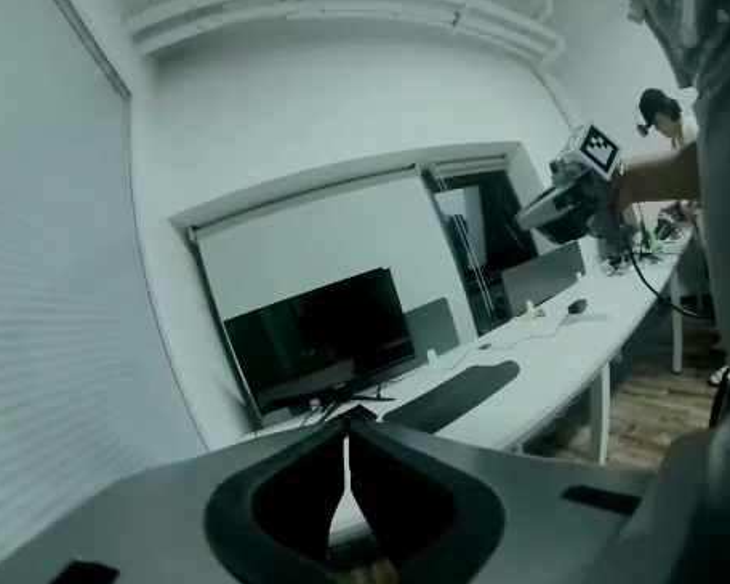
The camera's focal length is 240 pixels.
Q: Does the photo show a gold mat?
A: no
